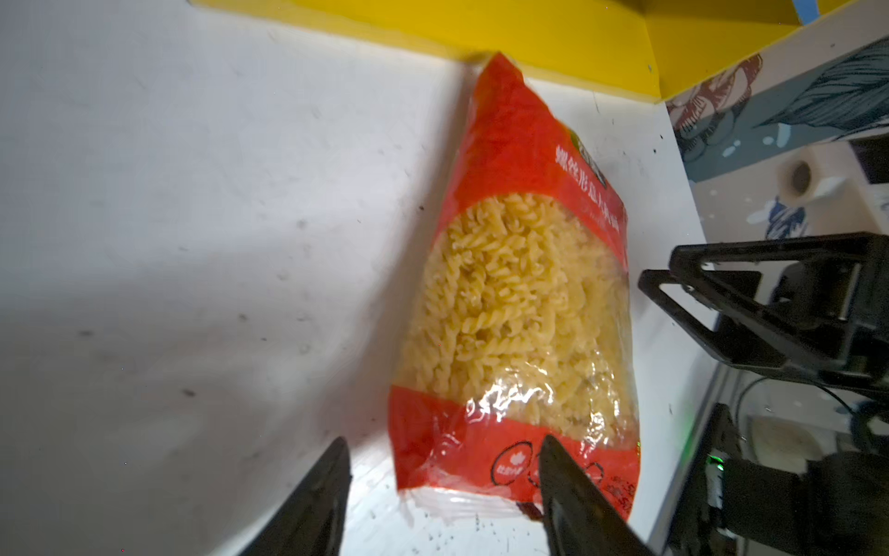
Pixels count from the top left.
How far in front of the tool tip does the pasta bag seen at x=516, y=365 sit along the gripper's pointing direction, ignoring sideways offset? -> about 2.9 cm
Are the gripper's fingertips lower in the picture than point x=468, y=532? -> no
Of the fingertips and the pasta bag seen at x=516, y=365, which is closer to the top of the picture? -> the pasta bag seen at x=516, y=365
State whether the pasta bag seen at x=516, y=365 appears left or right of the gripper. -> right
